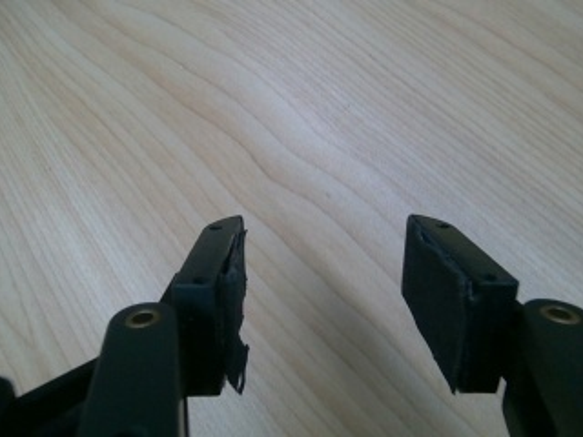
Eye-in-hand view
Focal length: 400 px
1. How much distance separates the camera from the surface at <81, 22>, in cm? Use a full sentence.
The z-distance from the camera to the surface at <81, 22> is 19.5 cm.
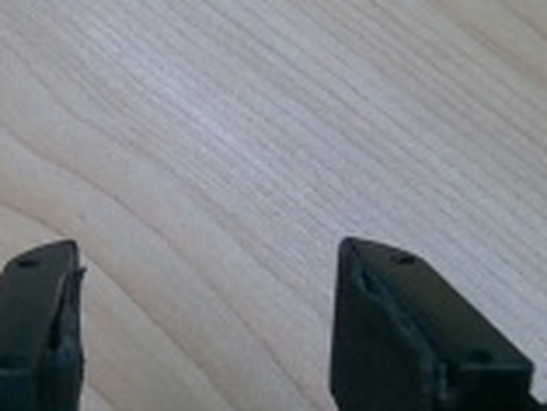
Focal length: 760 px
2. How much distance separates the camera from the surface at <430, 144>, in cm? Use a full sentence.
The z-distance from the camera to the surface at <430, 144> is 17.7 cm.
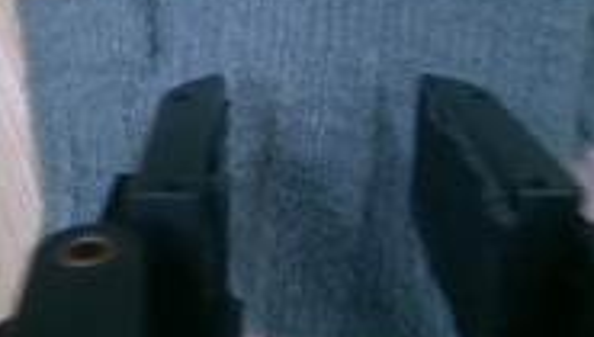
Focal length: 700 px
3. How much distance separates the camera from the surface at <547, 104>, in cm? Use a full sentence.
The z-distance from the camera to the surface at <547, 104> is 11.4 cm.
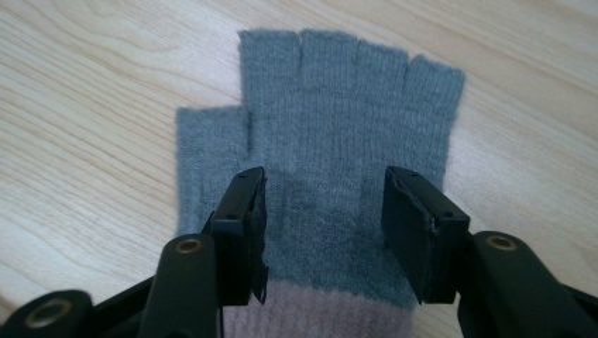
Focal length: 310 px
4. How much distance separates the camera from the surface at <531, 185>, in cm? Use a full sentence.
The z-distance from the camera to the surface at <531, 185> is 12.8 cm.
